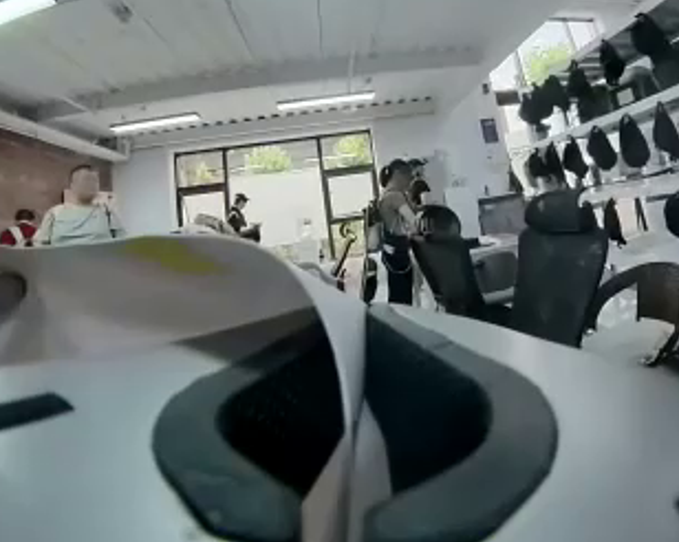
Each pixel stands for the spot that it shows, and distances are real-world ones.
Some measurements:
pixel 89,20 ↔ pixel 276,14 distance:
1.54 m
3D distance between pixel 675,104 and pixel 254,27:
2.99 m
pixel 664,98 depth value:
0.92 m
